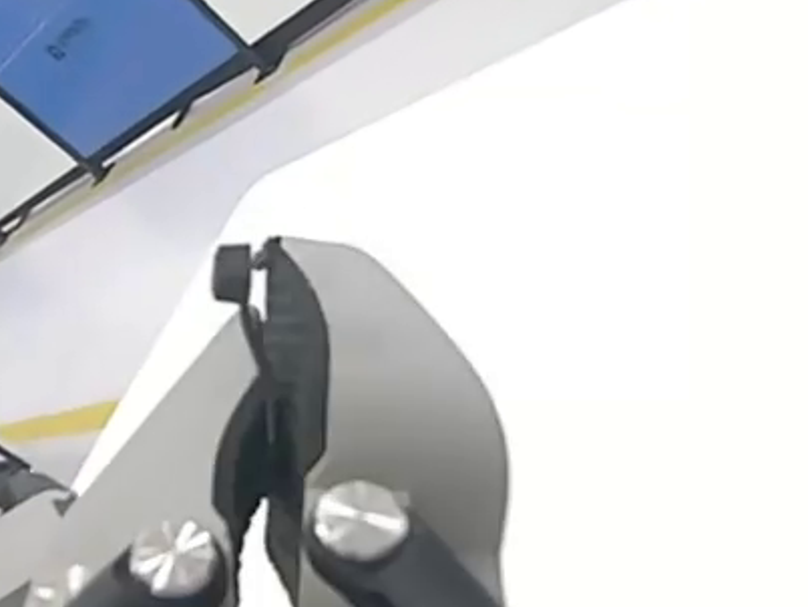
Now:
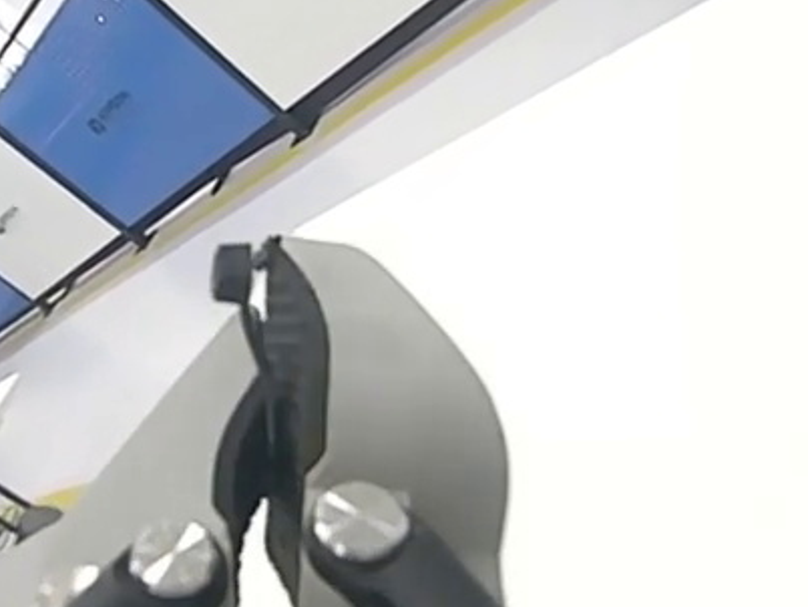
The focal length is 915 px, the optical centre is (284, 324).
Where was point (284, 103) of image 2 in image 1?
[249, 38]
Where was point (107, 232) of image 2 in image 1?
[64, 162]
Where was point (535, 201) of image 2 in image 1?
[500, 170]
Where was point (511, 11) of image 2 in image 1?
out of view
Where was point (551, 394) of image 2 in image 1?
[508, 362]
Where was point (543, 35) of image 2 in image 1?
out of view
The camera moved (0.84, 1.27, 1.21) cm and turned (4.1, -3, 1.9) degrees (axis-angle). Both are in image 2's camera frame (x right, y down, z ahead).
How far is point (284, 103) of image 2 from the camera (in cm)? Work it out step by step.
Same point in image 1: (249, 38)
Lens distortion: small
With the camera's turn undone = (249, 38) rotated by (-4.1, 3, -1.9) degrees = (289, 109)
Disparity in y = 109 - 103 = 6 px, too small to triangulate
Depth by eye: about 310.1 cm
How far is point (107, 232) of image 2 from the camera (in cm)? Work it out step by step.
Same point in image 1: (64, 162)
Lens distortion: small
With the camera's turn undone = (64, 162) rotated by (-4.1, 3, -1.9) degrees = (112, 237)
Disparity in x = 112 - 107 = 5 px, too small to triangulate
Depth by eye: about 372.9 cm
